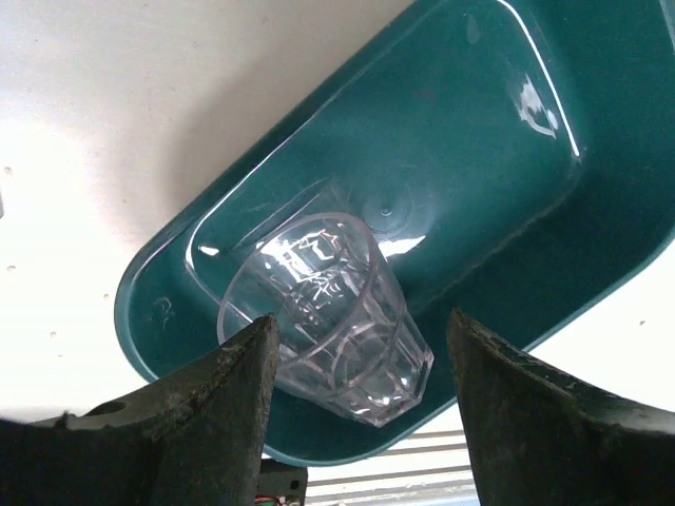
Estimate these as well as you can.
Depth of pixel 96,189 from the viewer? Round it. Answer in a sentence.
As far as I can tell, pixel 96,189 is 20cm from the camera.
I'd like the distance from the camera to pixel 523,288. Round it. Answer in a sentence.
Looking through the camera, pixel 523,288 is about 23cm away.
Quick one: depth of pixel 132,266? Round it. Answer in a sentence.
Pixel 132,266 has a depth from the camera of 15cm.
